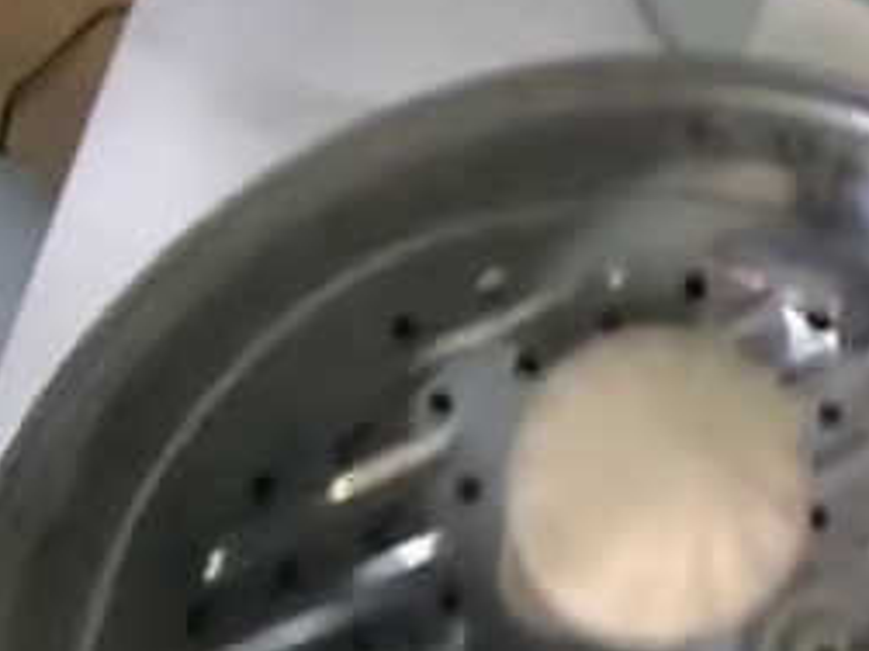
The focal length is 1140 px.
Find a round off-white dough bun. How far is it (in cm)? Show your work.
Pixel: (656, 476)
Edge pixels: (507, 489), (808, 489)
Size in the image = 808 - 507 = 301 px
Actual size ≈ 7.0 cm
Distance = focal length · actual size / size in the image = 1140 · 7.0 / 301 = 26.5 cm
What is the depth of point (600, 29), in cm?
46.5
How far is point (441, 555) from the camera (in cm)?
28.9
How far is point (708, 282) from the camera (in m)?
0.304
